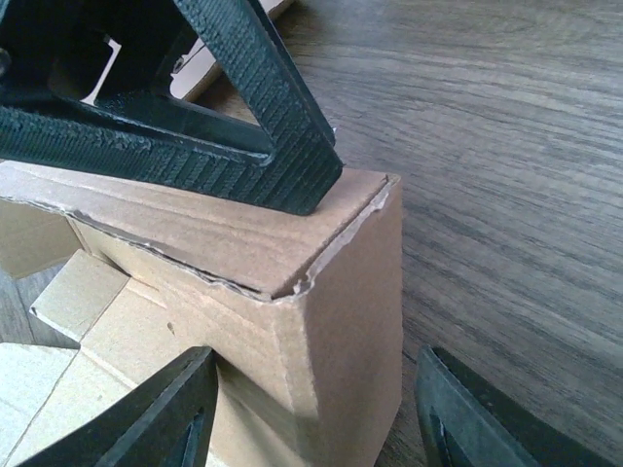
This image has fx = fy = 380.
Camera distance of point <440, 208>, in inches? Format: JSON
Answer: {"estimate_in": 7.1}
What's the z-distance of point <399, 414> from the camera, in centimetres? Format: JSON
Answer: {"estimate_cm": 14.1}
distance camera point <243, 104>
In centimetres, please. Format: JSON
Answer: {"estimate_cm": 29.4}
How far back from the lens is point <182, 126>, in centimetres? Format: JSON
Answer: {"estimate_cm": 12.3}
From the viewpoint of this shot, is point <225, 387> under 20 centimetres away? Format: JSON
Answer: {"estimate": true}
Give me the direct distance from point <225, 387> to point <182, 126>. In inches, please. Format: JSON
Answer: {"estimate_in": 3.2}
